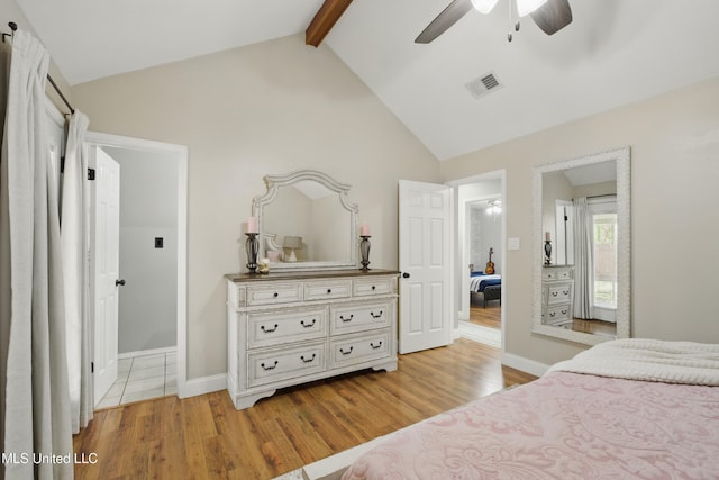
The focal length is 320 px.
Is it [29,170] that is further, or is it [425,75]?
[425,75]

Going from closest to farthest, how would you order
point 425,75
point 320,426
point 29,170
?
point 29,170 → point 320,426 → point 425,75

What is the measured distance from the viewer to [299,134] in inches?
126

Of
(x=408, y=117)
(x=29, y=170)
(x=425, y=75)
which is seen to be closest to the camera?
(x=29, y=170)

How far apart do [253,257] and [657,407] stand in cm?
262

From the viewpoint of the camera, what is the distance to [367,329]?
9.94ft

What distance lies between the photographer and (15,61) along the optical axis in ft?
4.04

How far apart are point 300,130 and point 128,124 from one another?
1426 millimetres

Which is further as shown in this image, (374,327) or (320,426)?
(374,327)

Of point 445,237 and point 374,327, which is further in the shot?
point 445,237

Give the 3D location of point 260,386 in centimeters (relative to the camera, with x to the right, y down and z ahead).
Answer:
(-78, 115, 250)

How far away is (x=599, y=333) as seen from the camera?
2.71 metres

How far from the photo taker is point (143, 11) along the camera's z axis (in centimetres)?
195

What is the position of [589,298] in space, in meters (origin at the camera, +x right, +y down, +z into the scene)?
(2.03, 0.52, 2.80)

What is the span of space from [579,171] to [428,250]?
171 cm

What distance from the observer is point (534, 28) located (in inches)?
94.7

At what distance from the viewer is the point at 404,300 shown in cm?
372

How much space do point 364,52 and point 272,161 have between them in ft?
4.93

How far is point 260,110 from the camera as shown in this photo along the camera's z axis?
9.86ft

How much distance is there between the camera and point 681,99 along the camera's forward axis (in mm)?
2293

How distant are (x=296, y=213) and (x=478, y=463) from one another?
2615 mm

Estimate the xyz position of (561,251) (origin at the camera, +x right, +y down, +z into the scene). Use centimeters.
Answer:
(191, 11, 300)

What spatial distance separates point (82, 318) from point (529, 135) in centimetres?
407
